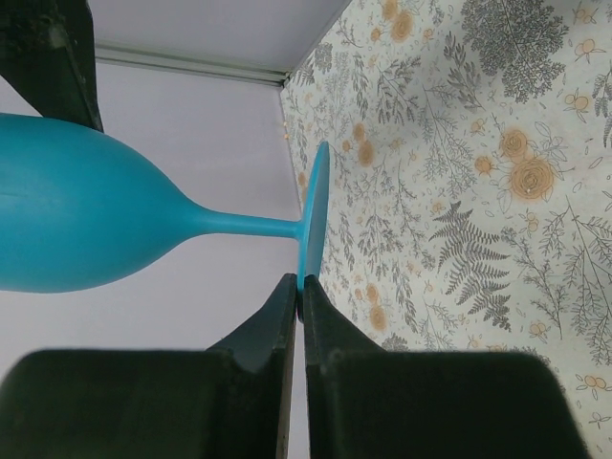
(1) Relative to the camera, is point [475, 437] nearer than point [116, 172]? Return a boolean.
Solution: True
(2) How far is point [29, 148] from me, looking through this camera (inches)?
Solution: 5.3
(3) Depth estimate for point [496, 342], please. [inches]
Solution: 16.5
